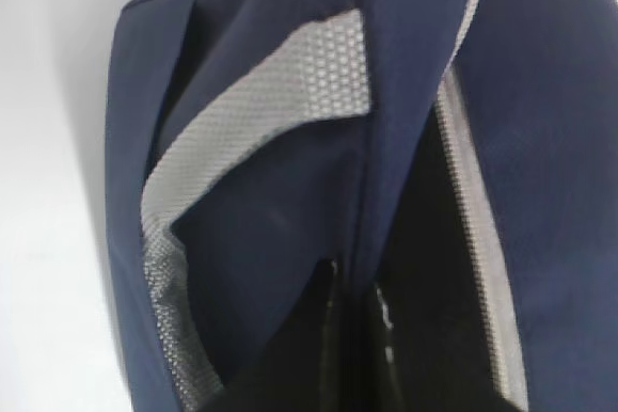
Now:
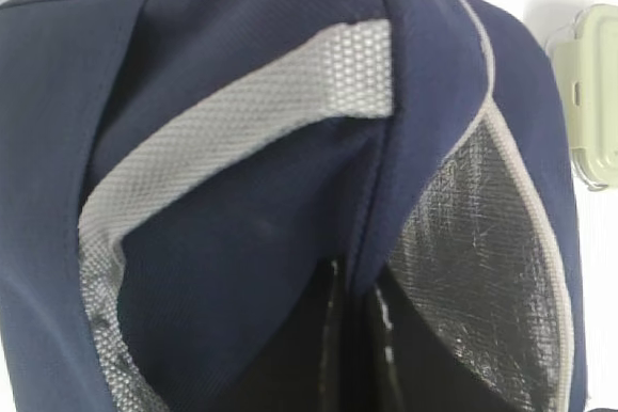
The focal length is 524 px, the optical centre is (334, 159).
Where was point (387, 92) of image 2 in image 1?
moved
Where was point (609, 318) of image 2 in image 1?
out of view
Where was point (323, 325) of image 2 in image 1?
on the gripper
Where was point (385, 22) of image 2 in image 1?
moved
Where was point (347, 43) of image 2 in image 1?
moved
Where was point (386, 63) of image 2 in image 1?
moved
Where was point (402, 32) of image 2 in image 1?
moved
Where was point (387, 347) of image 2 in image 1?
on the gripper
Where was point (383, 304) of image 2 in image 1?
on the gripper
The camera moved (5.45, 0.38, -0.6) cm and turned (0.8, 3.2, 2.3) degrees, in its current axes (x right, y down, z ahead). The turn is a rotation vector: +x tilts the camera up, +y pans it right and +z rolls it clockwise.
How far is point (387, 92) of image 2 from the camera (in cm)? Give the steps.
Match in image 1: it moved, so can't triangulate
Estimated depth: about 9.3 cm
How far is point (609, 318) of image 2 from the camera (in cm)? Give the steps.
Match in image 1: out of view, so can't triangulate
Estimated depth: about 43.9 cm
